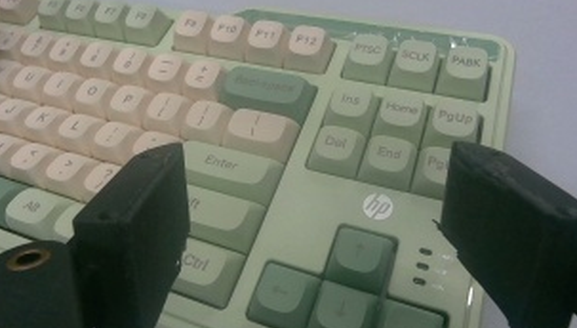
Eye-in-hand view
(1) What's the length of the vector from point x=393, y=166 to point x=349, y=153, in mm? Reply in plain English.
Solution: ~16 millimetres
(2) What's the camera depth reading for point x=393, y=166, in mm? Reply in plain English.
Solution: About 142 millimetres.
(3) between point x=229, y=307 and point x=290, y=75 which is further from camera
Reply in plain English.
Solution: Looks like point x=290, y=75.
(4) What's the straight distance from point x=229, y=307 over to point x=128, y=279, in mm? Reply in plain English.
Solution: About 66 millimetres, straight-line.
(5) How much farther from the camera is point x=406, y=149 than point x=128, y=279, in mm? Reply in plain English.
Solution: The gap is 76 millimetres.
